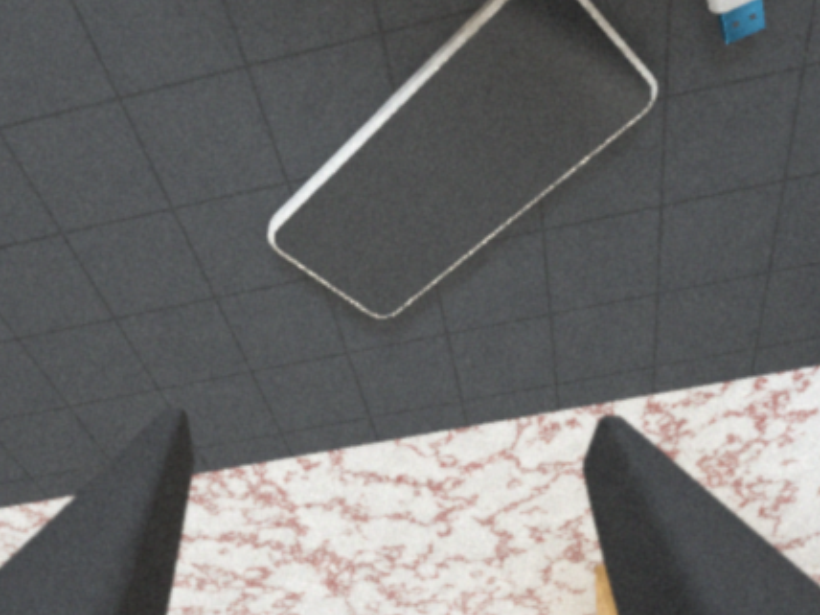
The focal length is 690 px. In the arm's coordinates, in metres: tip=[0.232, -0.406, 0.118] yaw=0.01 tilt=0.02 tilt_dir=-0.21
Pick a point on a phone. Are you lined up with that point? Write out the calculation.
Phone: pixel (466, 144)
Going straight down, the gripper lands at: (364, 100)
Error right in the image ≈ 0.037 m
Error up in the image ≈ -0.012 m
Image right, in the arm's axes = (cos(yaw), sin(yaw)) = (cos(0.01), sin(0.01)) = (1.000, 0.010)
Image up, in the arm's axes = (-sin(yaw), cos(yaw)) = (-0.010, 1.000)
Move = error right × image right + error up × image up = 0.037 × (1.000, 0.010) + (-0.012) × (-0.010, 1.000) = (0.037, -0.012) m
New position = tip + move = (0.232, -0.406) + (0.037, -0.012) = (0.269, -0.418) m
Length of the move = √(0.037² + (-0.012)²) = 0.039 m
Lined up (within 0.02 m)? 0.039 ≥ 0.02, so no
